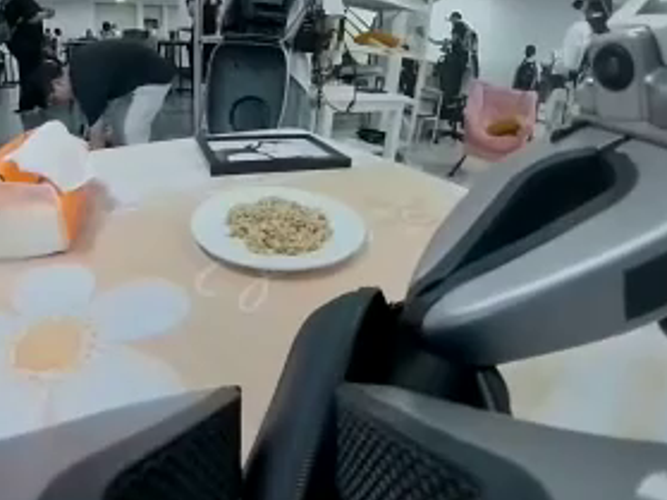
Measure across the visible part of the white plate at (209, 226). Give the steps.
Physical size: about 14.9 cm
Edges: (191, 223), (363, 235)
Apparent size = sqrt((363 - 191)^2 + (235 - 223)^2) = 172 px
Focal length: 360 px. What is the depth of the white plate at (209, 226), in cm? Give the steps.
Distance from the camera = focal length * physical size / apparent size = 360 * 14.9 / 172 = 31.2 cm
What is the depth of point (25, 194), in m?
0.238
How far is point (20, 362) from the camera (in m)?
0.166
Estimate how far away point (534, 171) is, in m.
0.120
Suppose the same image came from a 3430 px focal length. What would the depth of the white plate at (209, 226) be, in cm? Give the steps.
Distance from the camera = focal length * physical size / apparent size = 3430 * 14.9 / 172 = 297.1 cm
